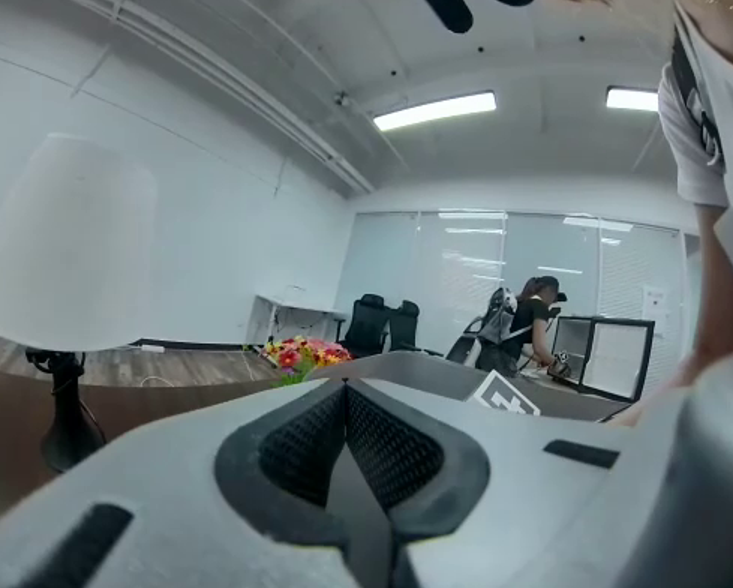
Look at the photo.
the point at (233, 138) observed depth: 1.89 m
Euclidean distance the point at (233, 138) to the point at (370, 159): 2.24 m
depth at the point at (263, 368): 2.29 m
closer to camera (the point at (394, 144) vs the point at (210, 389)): The point at (210, 389)
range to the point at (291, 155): 2.57 m
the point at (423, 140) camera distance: 2.88 m
